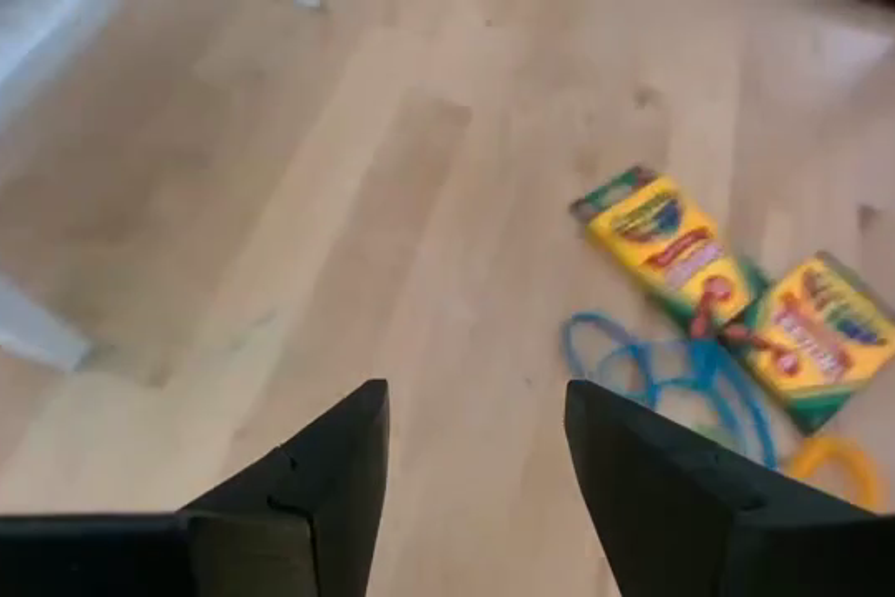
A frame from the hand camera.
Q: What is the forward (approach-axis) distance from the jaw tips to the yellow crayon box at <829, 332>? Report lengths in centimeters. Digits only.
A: 19.5
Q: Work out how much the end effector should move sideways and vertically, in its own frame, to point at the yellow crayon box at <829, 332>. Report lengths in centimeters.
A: 22.6 to the right and 6.8 down
